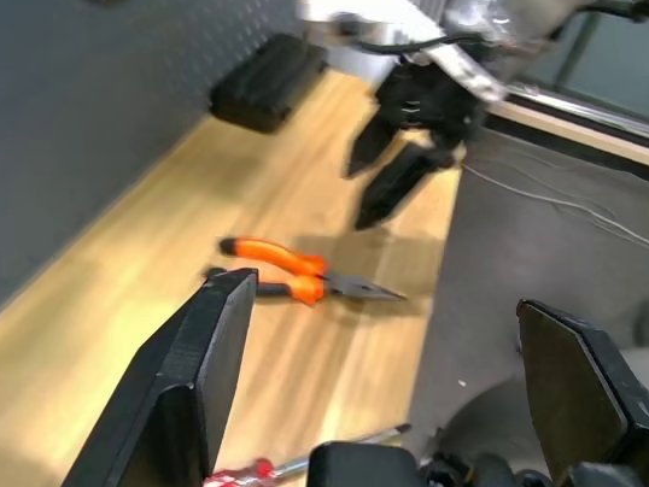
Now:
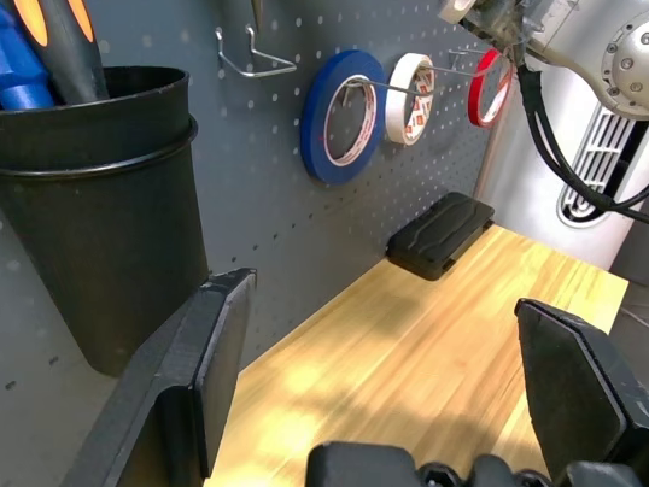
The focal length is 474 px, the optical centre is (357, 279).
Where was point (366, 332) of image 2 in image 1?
[200, 201]
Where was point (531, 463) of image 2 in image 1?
[408, 303]
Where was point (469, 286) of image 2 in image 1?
[314, 136]
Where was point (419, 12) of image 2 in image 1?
out of view
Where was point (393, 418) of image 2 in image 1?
hidden
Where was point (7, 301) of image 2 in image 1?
out of view
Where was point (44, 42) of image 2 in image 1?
out of view
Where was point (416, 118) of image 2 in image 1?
out of view
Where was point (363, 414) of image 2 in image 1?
hidden
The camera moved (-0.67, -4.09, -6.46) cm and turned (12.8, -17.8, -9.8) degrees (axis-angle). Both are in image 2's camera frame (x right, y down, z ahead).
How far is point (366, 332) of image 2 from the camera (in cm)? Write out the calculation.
In image 1: (200, 201)
Lens distortion: small
Without the rotation = (200, 201) rotated by (-12.8, 17.8, 9.8) degrees = (359, 297)
Disparity in y = 297 - 332 = -35 px
Pixels from centre = 297 - 279 = 18 px
Depth = (focal length * move down - pixels from centre * move ahead) / disparity = (474 * (-4.09) - 18 * (-6.46)) / (-35) = (-1938.66 - (-116.28)) / (-35) = -1822.38 / (-35) = 52.1 cm
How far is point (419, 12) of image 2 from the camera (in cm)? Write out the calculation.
In image 1: out of view, so can't triangulate
Estimated depth ≈ 47.2 cm
